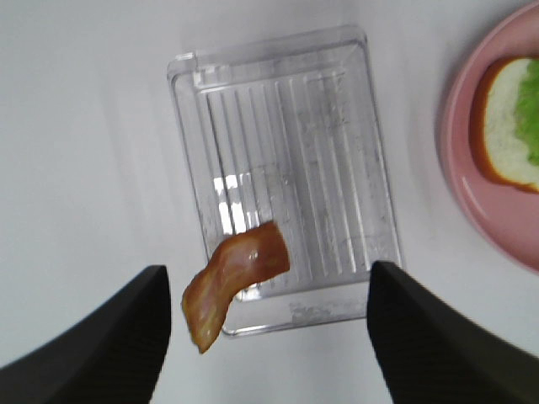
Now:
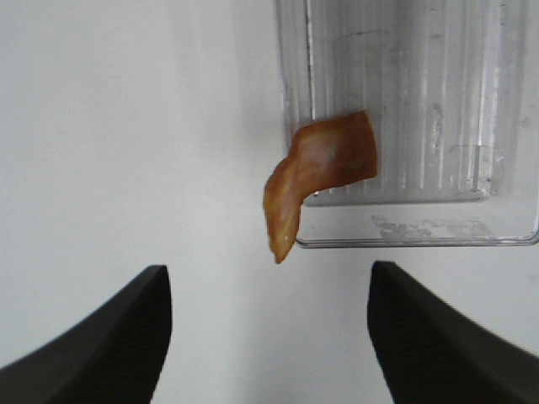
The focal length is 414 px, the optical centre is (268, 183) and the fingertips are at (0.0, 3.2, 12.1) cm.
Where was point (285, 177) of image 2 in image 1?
[203, 284]
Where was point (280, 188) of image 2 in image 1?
[199, 293]
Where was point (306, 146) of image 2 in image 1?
[231, 253]
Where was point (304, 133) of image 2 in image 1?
[227, 244]
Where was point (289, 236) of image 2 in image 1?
[211, 330]
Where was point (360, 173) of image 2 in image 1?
[277, 269]
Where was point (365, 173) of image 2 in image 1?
[281, 269]
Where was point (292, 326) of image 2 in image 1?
out of view
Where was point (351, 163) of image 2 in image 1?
[269, 262]
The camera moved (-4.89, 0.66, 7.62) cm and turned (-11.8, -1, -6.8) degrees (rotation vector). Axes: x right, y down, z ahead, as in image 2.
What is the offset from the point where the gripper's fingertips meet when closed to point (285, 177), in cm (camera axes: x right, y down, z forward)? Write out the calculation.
Match in image 1: (203, 284)
Lens distortion: small
With the camera's turn undone = (203, 284) rotated by (11.8, 1, 6.8) degrees = (206, 189)
Disparity in x = 206 - 285 = -79 px
Pixels from centre = 206 - 268 = -62 px
Depth = (focal length · move right - pixels from centre · move ahead) / disparity = (414 · (-4.89) - (-62) · 7.62) / (-79) = (-2024.46 - (-472.44)) / (-79) = -1552.02 / (-79) = 19.6 cm
Right of the camera = (x - centre x) · depth / focal length = (285 - 268) · 19.6 / 414 = 0.8 cm
Down from the camera = (y - centre y) · depth / focal length = (177 - 183) · 19.6 / 414 = -0.3 cm
Offset = (right, down, depth) - fingertips = (0.8, -0.3, 19.6) - (0.0, 3.2, 12.1) = (0.8, -3.5, 7.5) cm
Between the fingers? no
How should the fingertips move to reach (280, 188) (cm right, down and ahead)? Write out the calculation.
Match in image 1: (199, 293)
Lens distortion: small
With the camera's turn undone = (199, 293) rotated by (11.8, 1, 6.8) degrees = (201, 197)
Disparity in x = 201 - 280 = -79 px
Pixels from centre = 201 - 268 = -67 px
Depth = (focal length · move right - pixels from centre · move ahead) / disparity = (414 · (-4.89) - (-67) · 7.62) / (-79) = (-2024.46 - (-510.54)) / (-79) = -1513.92 / (-79) = 19.2 cm
Right of the camera = (x - centre x) · depth / focal length = (280 - 268) · 19.2 / 414 = 0.6 cm
Down from the camera = (y - centre y) · depth / focal length = (188 - 183) · 19.2 / 414 = 0.2 cm
Offset = (right, down, depth) - fingertips = (0.6, 0.2, 19.2) - (0.0, 3.2, 12.1) = (0.6, -3.0, 7.1) cm
Between the fingers? no
